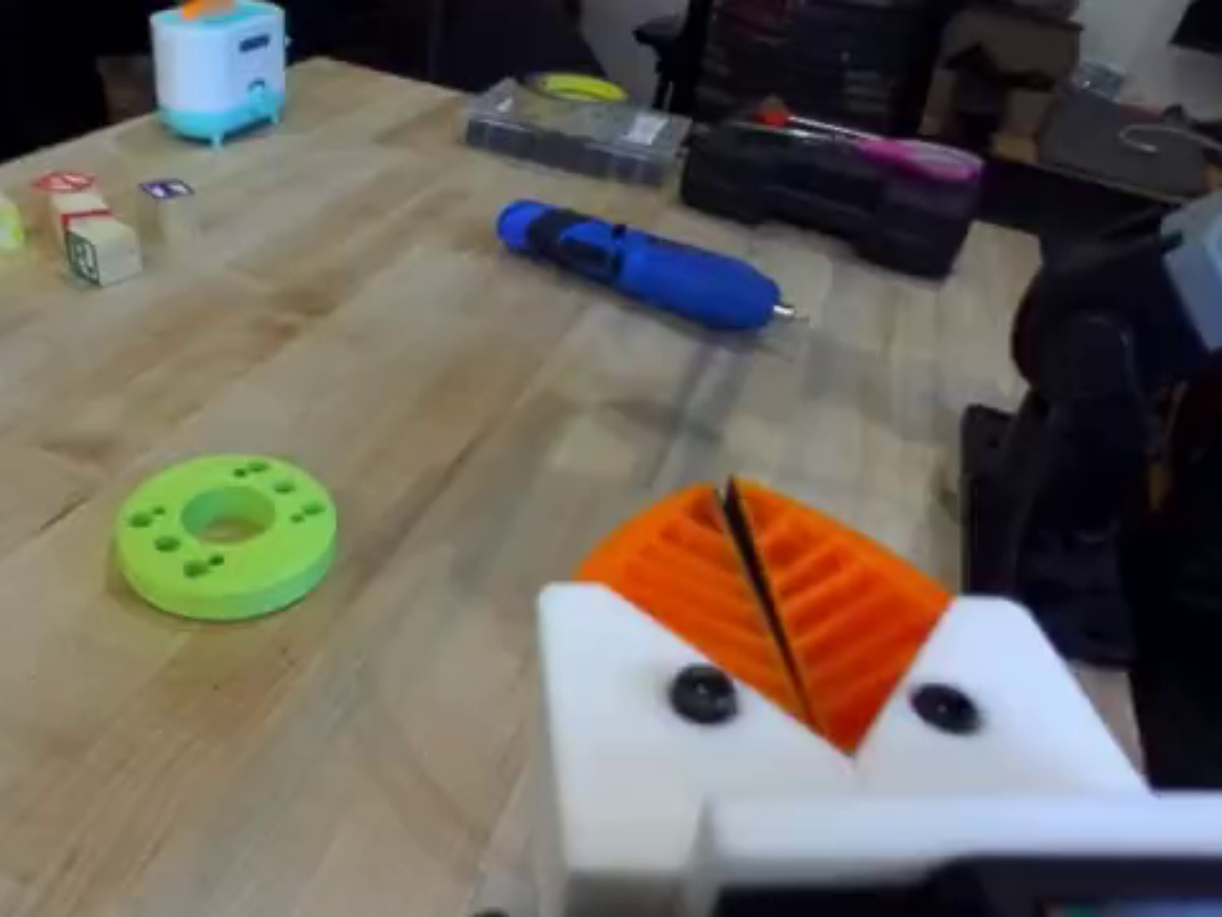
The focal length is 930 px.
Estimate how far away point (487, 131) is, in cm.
84.4
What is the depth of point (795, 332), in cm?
63.9
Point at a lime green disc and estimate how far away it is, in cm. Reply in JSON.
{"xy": [222, 526], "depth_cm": 40.4}
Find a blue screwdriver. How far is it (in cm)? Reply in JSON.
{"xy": [703, 284], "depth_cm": 60.3}
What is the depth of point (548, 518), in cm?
44.4
